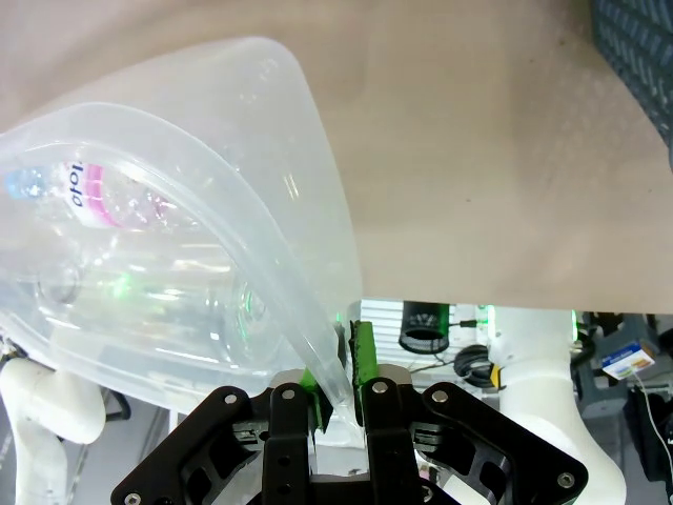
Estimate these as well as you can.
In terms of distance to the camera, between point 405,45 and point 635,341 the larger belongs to point 635,341.
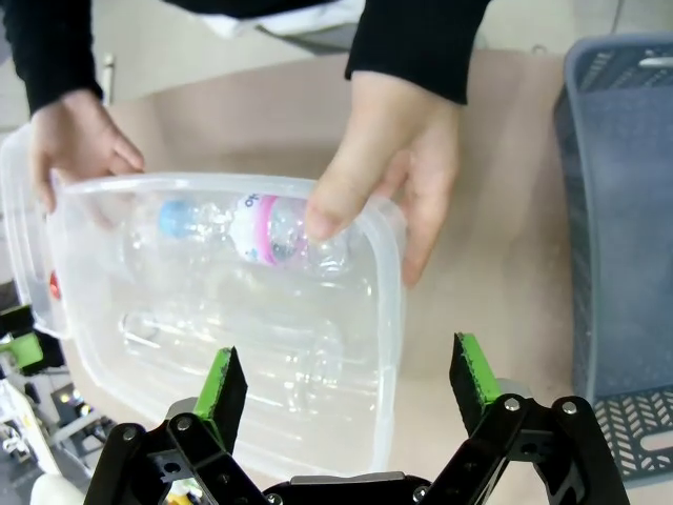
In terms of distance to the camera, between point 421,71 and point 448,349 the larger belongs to point 448,349.
